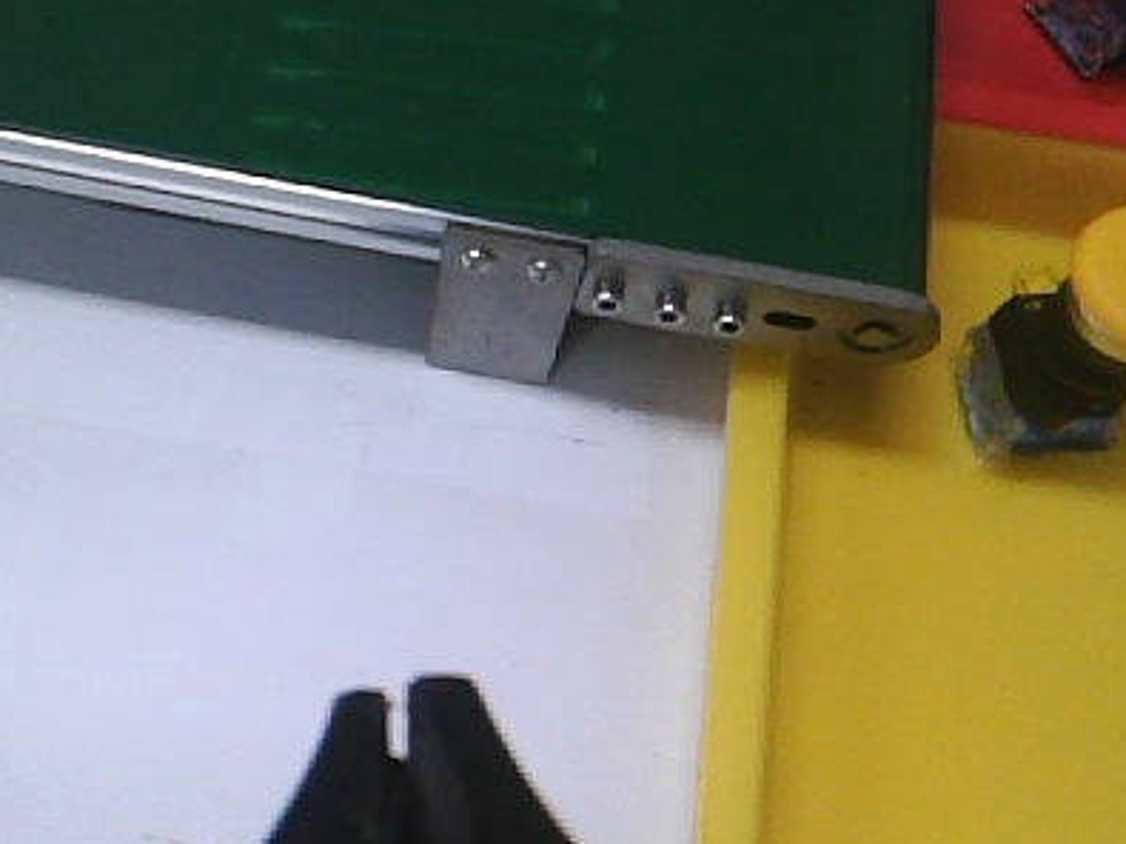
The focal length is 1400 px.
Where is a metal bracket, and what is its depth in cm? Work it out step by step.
Position in the image: (505, 286)
Edges: (436, 293), (569, 315)
Span in pixels = √((569 − 436)² + (315 − 293)²) = 135 px
Real span ≈ 3.3 cm
Distance from the camera = focal length × real span / span in pixels = 1400 × 3.3 / 135 = 34.2 cm
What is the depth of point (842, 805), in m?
0.333
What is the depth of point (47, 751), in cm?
33.4
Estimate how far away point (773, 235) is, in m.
0.320
